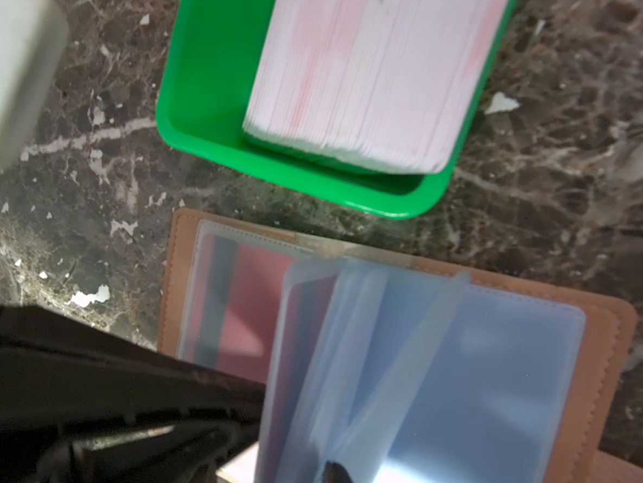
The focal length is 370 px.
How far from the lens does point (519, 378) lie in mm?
123

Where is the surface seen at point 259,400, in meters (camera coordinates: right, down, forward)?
(-0.019, 0.045, 0.106)

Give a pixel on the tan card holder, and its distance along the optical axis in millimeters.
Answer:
(604, 367), 119 millimeters

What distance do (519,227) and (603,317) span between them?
0.033 meters

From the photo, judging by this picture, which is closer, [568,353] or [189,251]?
[568,353]

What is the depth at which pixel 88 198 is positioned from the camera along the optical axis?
0.187 metres

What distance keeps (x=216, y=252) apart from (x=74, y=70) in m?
0.135

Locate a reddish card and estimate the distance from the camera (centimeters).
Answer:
(238, 320), 15.5 centimeters

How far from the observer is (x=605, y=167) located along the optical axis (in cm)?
12.2

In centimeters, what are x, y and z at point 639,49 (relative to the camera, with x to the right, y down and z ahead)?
(8.6, -4.9, 12.1)

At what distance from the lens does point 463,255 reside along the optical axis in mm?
131

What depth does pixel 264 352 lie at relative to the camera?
0.492 feet

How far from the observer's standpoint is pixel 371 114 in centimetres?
9.5

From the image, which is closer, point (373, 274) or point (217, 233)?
point (373, 274)

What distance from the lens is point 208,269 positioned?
0.161 m

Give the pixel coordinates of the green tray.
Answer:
[216,79]

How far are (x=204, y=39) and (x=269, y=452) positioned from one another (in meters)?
0.117

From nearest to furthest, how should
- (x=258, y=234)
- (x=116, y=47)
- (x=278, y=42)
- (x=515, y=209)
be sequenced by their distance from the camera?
(x=278, y=42) → (x=515, y=209) → (x=258, y=234) → (x=116, y=47)

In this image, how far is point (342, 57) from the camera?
3.84 inches

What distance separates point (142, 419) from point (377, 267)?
0.090m
